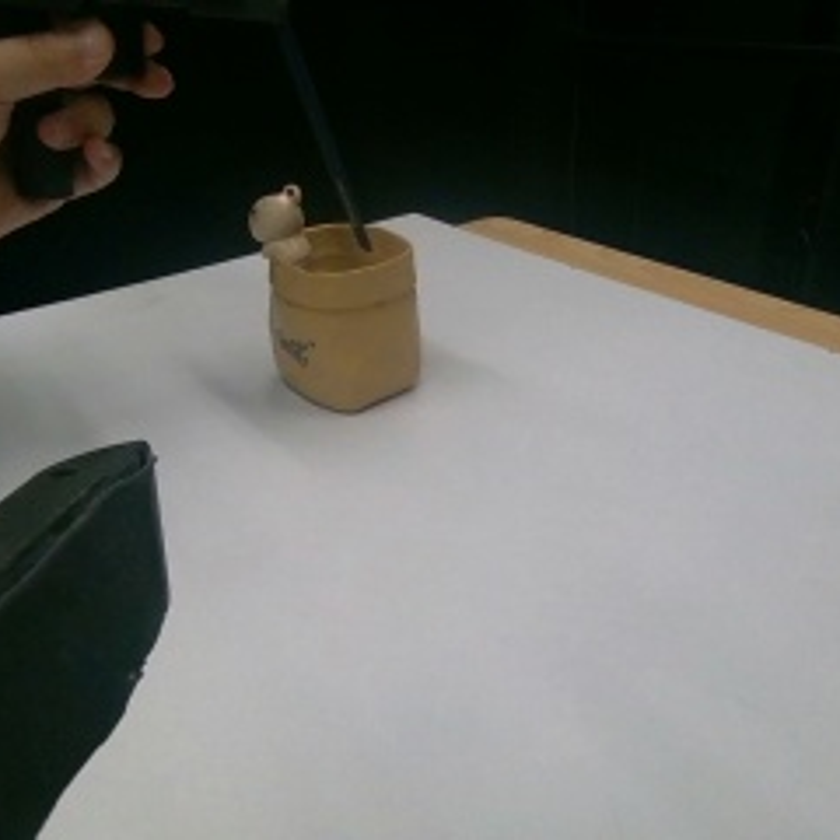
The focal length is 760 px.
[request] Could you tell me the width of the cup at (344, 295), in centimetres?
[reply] Roughly 7.5 cm
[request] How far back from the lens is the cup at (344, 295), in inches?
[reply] Roughly 14.2 in
